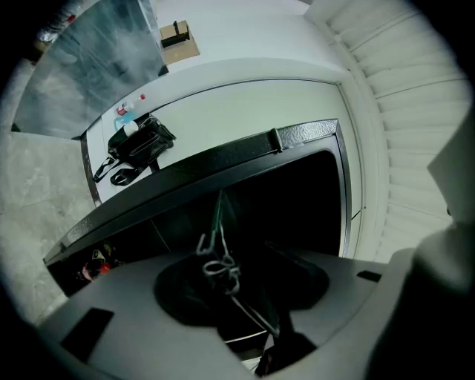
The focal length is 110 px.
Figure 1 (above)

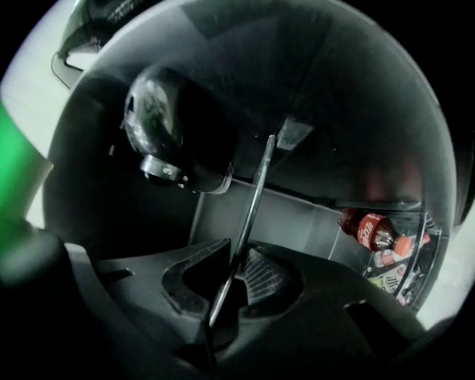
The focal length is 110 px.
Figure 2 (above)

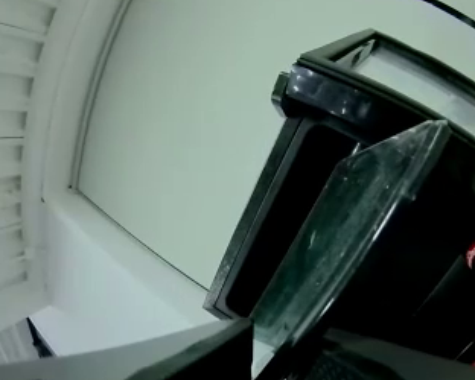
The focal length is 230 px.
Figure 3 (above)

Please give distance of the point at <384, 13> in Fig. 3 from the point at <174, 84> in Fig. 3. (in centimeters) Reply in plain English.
I'd say 101.8cm.
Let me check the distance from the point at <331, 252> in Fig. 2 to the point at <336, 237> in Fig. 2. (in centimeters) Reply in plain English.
approx 4.5cm
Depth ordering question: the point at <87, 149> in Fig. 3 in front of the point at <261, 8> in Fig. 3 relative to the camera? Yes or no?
no
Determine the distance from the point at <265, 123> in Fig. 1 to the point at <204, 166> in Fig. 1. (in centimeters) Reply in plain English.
Straight line: 83.4cm.
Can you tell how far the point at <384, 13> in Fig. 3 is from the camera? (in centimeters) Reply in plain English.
Roughly 69.5cm.
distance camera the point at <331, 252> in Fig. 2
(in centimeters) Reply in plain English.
About 23.1cm.
